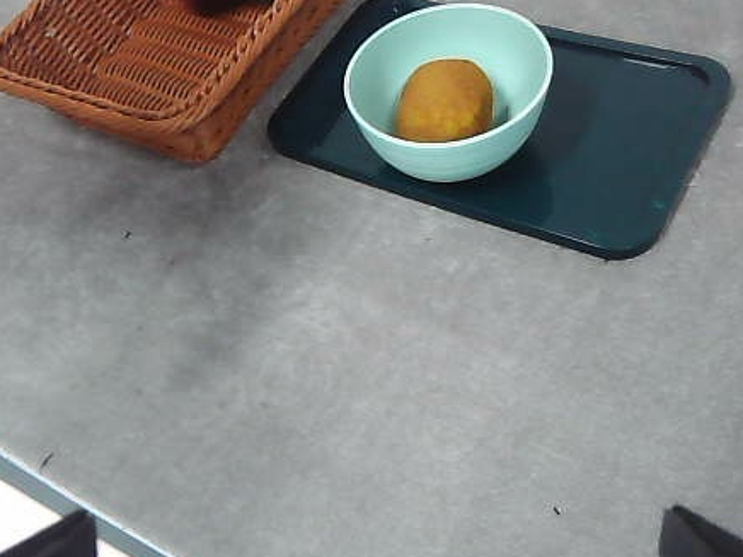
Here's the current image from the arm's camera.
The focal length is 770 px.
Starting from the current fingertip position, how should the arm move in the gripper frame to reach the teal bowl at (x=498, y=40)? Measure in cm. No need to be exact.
Right 7cm / up 8cm / forward 40cm
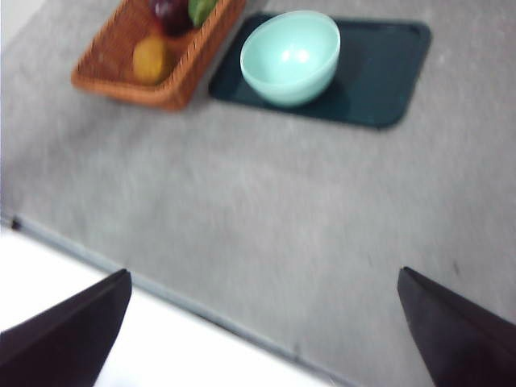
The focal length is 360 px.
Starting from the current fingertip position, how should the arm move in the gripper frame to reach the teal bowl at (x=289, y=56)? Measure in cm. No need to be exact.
Right 3cm / up 7cm / forward 41cm
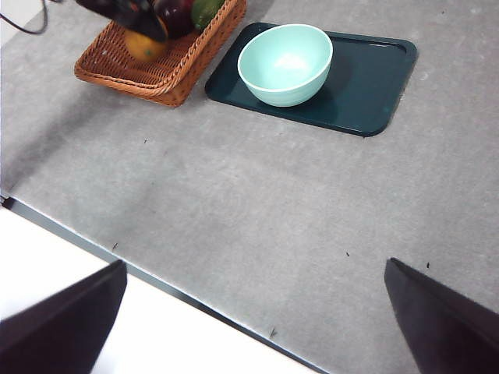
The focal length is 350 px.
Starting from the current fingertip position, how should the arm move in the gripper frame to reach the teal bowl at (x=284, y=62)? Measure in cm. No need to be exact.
Right 4cm / up 5cm / forward 42cm
